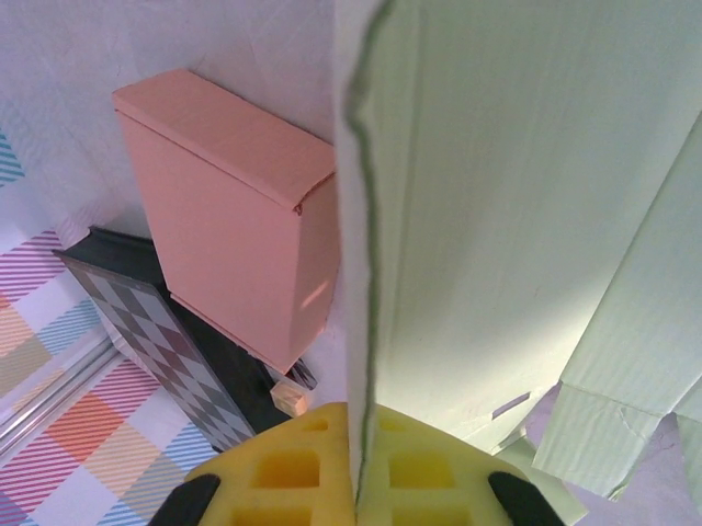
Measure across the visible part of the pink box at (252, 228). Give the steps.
Actual size ≈ 16.1 cm
Edge pixels: (211, 83), (291, 363)
Size in pixels = √((291 - 211)² + (363 - 83)²) = 291 px
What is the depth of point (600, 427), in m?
0.178
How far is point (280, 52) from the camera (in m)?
0.174
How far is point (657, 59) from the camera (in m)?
0.109
